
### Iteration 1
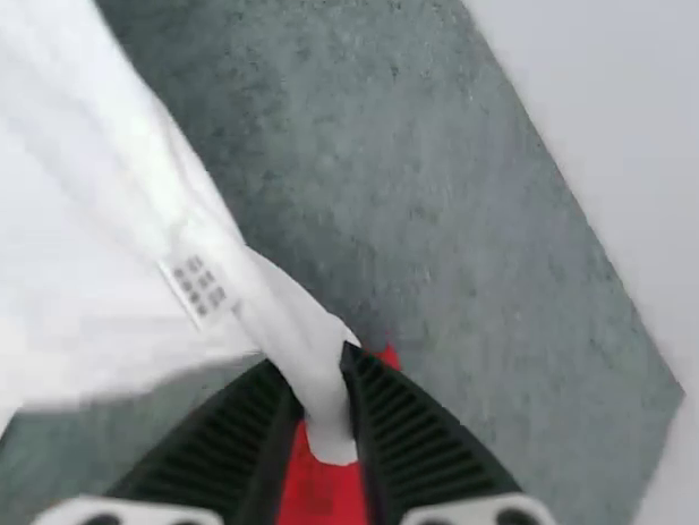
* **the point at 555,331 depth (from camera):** 440mm
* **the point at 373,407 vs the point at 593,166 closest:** the point at 373,407
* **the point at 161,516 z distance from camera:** 72mm

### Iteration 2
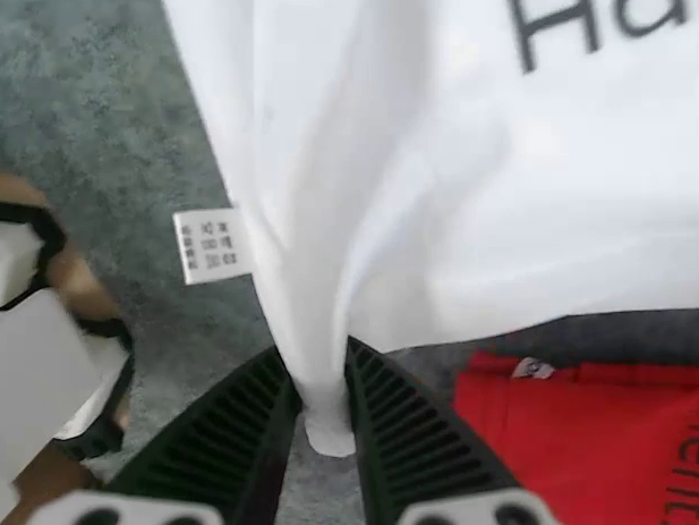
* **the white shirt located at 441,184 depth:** 142mm
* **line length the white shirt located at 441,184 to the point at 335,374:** 60mm

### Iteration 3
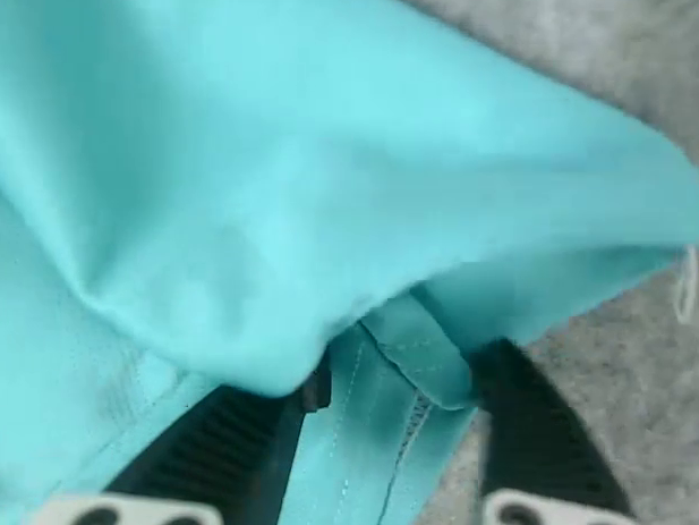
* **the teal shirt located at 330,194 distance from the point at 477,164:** 32mm

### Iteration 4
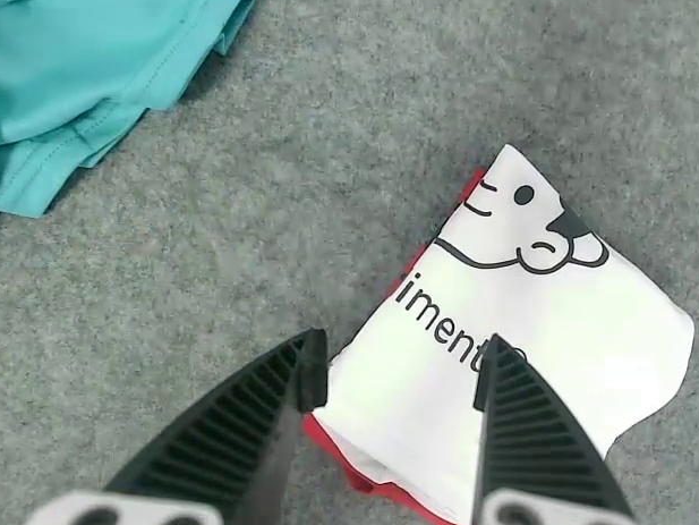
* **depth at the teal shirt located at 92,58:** 248mm

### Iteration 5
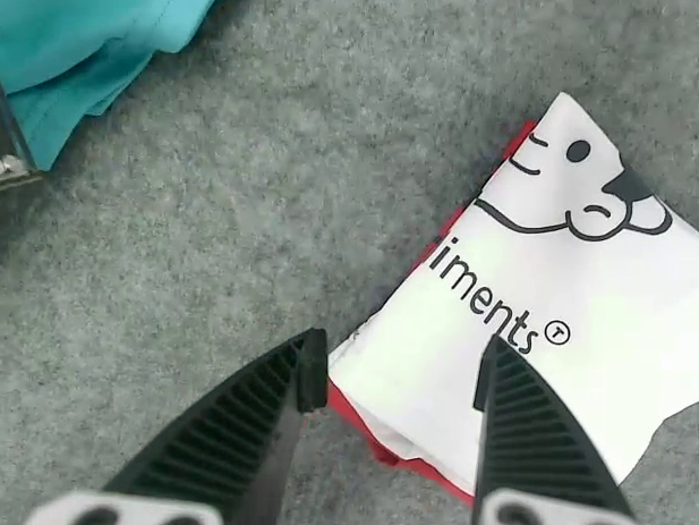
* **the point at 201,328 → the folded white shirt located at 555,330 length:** 174mm
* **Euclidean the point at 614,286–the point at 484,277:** 63mm
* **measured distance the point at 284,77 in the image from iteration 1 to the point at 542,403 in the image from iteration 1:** 327mm
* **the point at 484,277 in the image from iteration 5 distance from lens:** 232mm

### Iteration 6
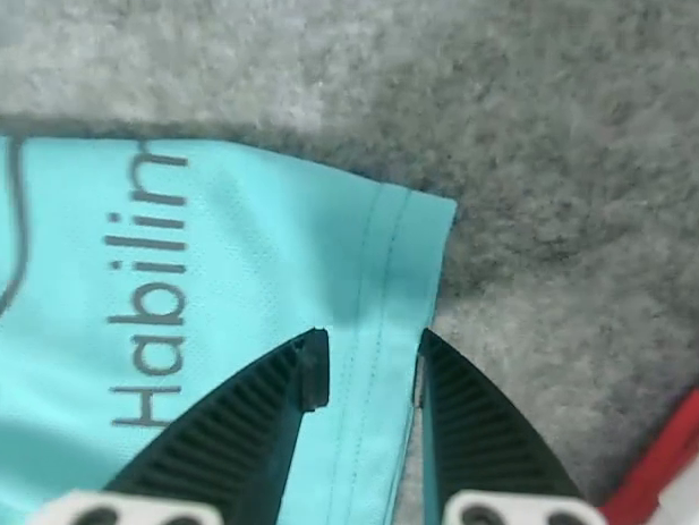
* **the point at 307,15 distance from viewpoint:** 111mm
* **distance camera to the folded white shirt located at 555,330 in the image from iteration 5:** 245mm
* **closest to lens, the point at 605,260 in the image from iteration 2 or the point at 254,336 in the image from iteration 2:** the point at 605,260 in the image from iteration 2
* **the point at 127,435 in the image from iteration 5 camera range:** 264mm
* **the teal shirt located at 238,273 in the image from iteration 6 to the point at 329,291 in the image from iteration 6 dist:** 23mm
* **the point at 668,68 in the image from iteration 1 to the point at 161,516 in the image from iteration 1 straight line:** 410mm
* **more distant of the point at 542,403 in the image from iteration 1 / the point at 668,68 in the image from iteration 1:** the point at 542,403 in the image from iteration 1
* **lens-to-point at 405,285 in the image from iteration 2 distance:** 152mm
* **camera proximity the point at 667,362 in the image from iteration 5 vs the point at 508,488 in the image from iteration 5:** the point at 508,488 in the image from iteration 5
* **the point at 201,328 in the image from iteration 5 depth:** 256mm
